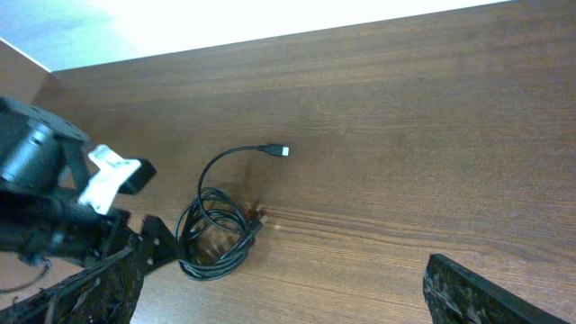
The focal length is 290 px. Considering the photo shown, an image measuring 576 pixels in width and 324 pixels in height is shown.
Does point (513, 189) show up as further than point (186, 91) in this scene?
No

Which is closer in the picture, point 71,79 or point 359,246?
point 359,246

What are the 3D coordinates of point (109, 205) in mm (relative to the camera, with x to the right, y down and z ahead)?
(-191, 48, 315)

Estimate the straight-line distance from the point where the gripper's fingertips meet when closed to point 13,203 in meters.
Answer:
0.293

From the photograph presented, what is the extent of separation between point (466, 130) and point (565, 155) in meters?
0.111

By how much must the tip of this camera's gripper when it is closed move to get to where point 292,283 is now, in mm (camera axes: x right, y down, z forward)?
(9, 135, 308)

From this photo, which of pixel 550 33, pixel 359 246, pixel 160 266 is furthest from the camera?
pixel 550 33

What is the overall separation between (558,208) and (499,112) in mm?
145

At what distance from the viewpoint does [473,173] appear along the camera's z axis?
1.272ft

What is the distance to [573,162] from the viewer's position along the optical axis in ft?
1.166

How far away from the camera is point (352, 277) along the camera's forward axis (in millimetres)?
380

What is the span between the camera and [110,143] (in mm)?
673

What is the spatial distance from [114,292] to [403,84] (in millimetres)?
499

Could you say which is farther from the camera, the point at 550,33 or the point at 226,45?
the point at 226,45

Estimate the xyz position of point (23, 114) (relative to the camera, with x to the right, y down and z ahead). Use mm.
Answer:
(-216, -38, 238)

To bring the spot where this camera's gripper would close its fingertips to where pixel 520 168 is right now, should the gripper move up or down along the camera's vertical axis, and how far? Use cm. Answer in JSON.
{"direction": "up", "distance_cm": 2.5}

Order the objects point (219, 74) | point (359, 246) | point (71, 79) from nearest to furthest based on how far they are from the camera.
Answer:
point (359, 246) → point (219, 74) → point (71, 79)

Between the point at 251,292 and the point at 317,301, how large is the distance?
9.6 cm

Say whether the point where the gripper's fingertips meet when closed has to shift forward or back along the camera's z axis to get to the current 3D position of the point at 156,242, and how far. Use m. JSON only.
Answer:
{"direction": "forward", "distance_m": 0.239}

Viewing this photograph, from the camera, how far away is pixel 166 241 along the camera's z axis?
0.347 meters

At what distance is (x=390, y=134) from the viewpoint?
1.484ft

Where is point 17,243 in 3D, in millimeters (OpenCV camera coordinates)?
(-246, 76, 265)

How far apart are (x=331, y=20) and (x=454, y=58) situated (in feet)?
0.793

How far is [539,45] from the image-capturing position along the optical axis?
0.436 metres

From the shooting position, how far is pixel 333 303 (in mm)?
374

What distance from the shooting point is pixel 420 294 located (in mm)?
347

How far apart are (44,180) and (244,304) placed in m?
0.286
